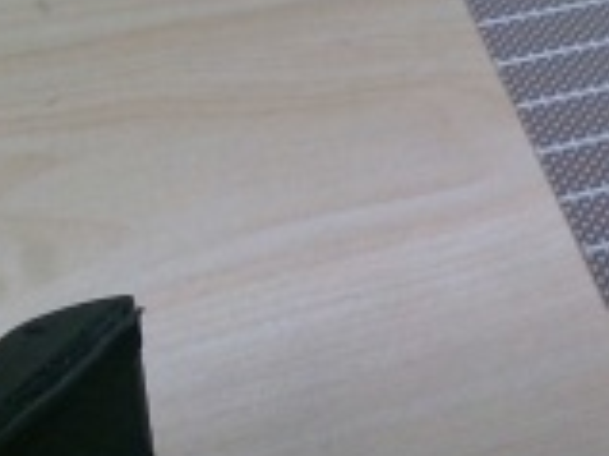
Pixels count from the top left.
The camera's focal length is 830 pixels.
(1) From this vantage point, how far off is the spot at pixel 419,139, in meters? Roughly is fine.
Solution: approximately 0.18 meters
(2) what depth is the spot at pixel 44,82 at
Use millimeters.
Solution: approximately 196 millimeters
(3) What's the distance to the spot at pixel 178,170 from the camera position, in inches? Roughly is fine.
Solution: approximately 7 inches
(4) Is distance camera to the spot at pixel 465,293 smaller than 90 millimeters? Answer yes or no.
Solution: no
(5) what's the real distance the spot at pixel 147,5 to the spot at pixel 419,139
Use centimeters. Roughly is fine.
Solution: approximately 7 centimeters
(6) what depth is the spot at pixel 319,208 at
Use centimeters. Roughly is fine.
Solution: approximately 17 centimeters
